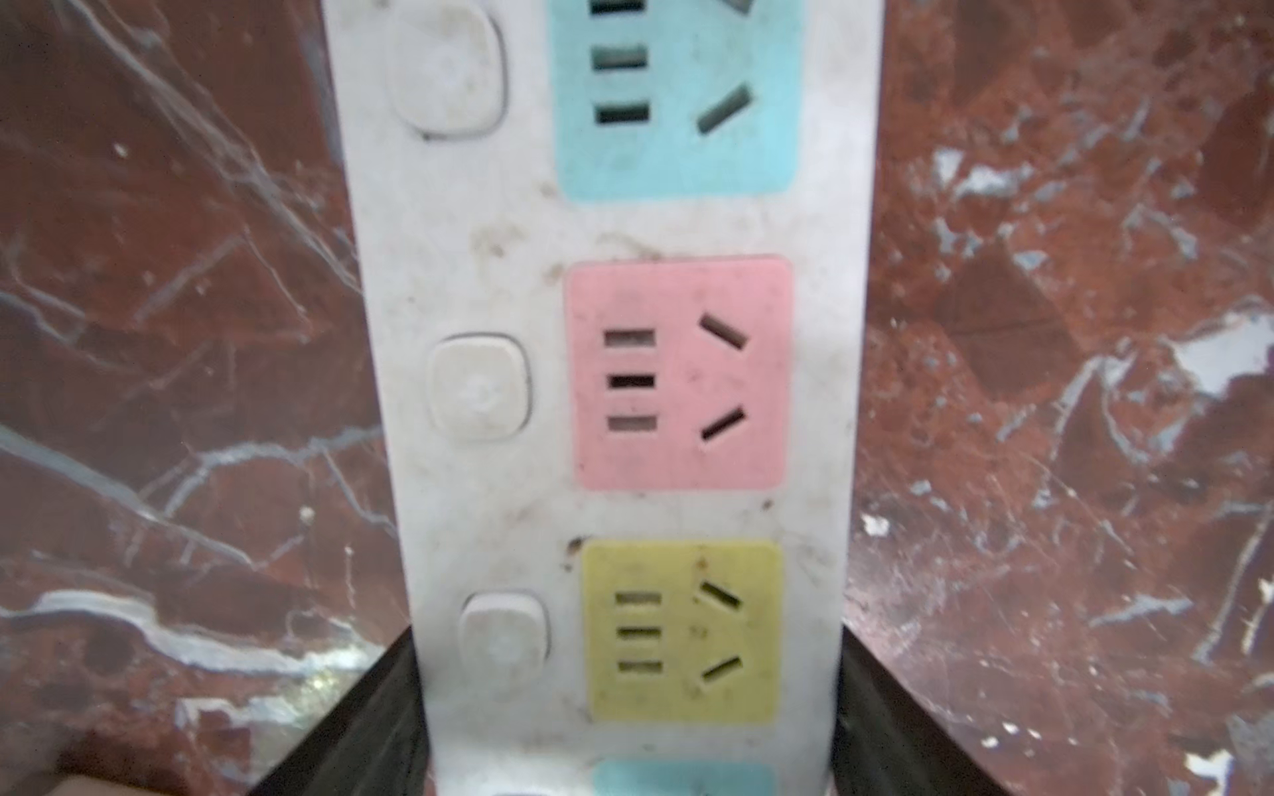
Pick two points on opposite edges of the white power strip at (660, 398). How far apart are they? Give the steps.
True size ≈ 7.3 cm
Endpoints: (380, 398), (856, 398)
Size in pixels = 856 - 380 = 476 px
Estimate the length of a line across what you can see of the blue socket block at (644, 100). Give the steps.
True size ≈ 3.3 cm
Endpoints: (554, 100), (800, 100)
Size in pixels = 800 - 554 = 246 px
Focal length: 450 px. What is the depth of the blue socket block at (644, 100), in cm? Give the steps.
Depth = focal length * true size / size in pixels = 450 * 3.3 / 246 = 6.0 cm
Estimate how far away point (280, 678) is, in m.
0.121
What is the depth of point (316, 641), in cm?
11.8
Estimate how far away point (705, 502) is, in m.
0.070
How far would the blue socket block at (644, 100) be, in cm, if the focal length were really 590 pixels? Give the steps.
Depth = focal length * true size / size in pixels = 590 * 3.3 / 246 = 7.9 cm
